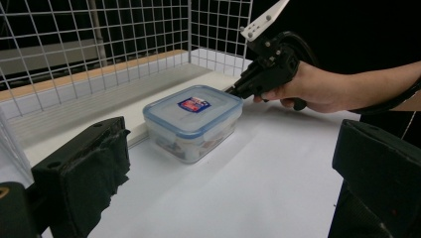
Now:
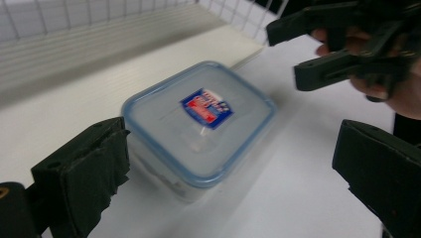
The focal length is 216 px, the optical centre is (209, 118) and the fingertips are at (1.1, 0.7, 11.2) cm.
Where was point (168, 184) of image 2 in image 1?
[173, 151]
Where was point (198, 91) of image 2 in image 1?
[188, 98]
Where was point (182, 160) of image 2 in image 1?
[177, 126]
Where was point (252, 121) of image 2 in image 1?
[224, 108]
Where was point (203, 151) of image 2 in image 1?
[190, 122]
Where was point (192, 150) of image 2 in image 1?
[183, 122]
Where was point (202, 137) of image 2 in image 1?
[190, 117]
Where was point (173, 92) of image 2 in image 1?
[173, 100]
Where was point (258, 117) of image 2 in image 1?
[229, 106]
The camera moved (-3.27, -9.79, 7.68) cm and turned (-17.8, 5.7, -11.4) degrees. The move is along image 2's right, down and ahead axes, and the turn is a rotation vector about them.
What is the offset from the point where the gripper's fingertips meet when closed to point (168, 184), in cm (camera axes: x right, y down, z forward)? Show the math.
Match in image 1: (173, 151)
Lens distortion: small
With the camera's turn undone = (173, 151) rotated by (17.8, -5.7, 11.4) degrees = (151, 73)
Shift in y = 73 − 184 = -111 px
Pixels from centre = 73 − 118 = -45 px
Depth = (focal length × move down − pixels from centre × move ahead) ÷ shift = (216 × (-9.79) − (-45) × 7.68) ÷ (-111) = (-2114.64 − (-345.6)) ÷ (-111) = -1769.04 ÷ (-111) = 15.9 cm
Right of the camera = (x − centre x) × depth ÷ focal length = (168 − 209) × 15.9 ÷ 216 = -3.0 cm
Down from the camera = (y − centre y) × depth ÷ focal length = (184 − 118) × 15.9 ÷ 216 = 4.9 cm
Offset = (right, down, depth) − fingertips = (-3.0, 4.9, 15.9) − (1.1, 0.7, 11.2) = (-4.1, 4.2, 4.7) cm
Would closing now pinch that exact spot? no
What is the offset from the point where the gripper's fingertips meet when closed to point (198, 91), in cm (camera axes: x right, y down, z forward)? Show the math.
Match in image 1: (188, 98)
Lens distortion: small
With the camera's turn undone = (188, 98) rotated by (17.8, -5.7, 11.4) degrees = (175, 19)
Shift in y = 19 − 91 = -72 px
Pixels from centre = 19 − 118 = -99 px
Depth = (focal length × move down − pixels from centre × move ahead) ÷ shift = (216 × (-9.79) − (-99) × 7.68) ÷ (-72) = (-2114.64 − (-760.32)) ÷ (-72) = -1354.32 ÷ (-72) = 18.8 cm
Right of the camera = (x − centre x) × depth ÷ focal length = (198 − 209) × 18.8 ÷ 216 = -1.0 cm
Down from the camera = (y − centre y) × depth ÷ focal length = (91 − 118) × 18.8 ÷ 216 = -2.4 cm
Offset = (right, down, depth) − fingertips = (-1.0, -2.4, 18.8) − (1.1, 0.7, 11.2) = (-2.1, -3.1, 7.6) cm
Would closing now pinch that exact spot? no
